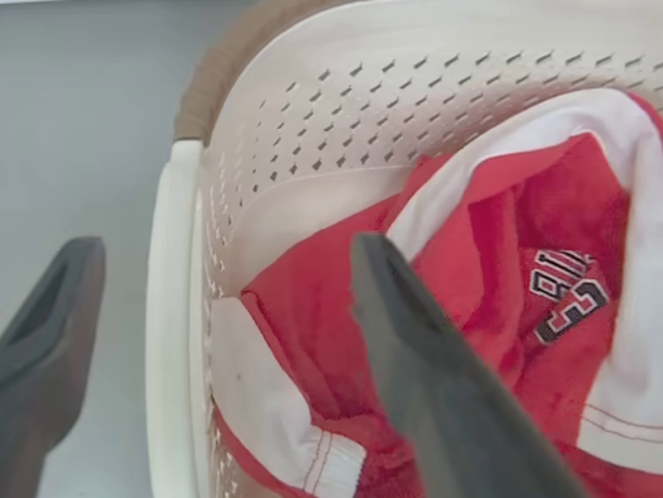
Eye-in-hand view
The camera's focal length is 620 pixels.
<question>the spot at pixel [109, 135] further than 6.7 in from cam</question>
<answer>yes</answer>
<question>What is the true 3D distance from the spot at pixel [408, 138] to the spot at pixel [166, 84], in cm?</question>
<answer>13.0 cm</answer>
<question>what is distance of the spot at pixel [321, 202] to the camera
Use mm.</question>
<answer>304 mm</answer>
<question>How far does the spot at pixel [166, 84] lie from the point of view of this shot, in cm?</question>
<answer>31.3 cm</answer>
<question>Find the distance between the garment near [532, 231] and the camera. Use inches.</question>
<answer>11.1 in</answer>
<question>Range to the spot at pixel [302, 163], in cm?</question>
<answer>28.8 cm</answer>
